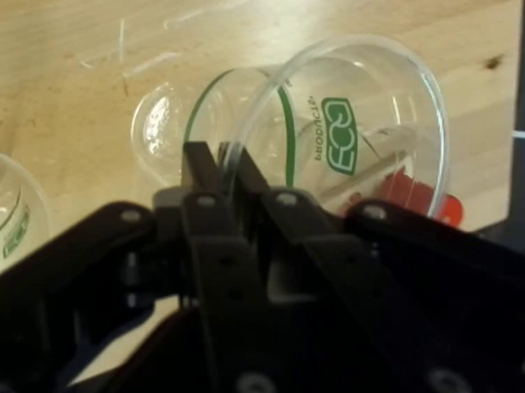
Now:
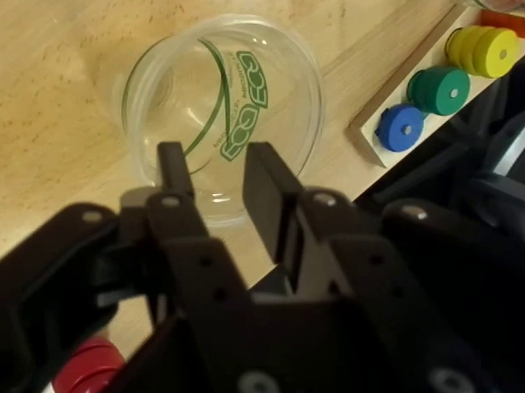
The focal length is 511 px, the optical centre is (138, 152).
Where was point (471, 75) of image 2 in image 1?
hidden
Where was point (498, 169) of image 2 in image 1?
hidden
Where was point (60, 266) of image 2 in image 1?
on the gripper
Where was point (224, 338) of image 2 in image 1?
on the gripper
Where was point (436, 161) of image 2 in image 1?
hidden
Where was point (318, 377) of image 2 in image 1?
on the gripper
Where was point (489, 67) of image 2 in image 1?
hidden
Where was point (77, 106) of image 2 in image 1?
out of view
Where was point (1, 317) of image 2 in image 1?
on the gripper
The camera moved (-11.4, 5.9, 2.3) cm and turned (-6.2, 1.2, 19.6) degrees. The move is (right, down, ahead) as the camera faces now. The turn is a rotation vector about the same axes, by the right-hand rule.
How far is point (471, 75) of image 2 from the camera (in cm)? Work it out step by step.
In image 1: hidden, so can't triangulate
Estimated depth: about 40.8 cm
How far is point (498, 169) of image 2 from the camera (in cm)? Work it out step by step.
In image 1: hidden, so can't triangulate
Estimated depth: about 136.3 cm
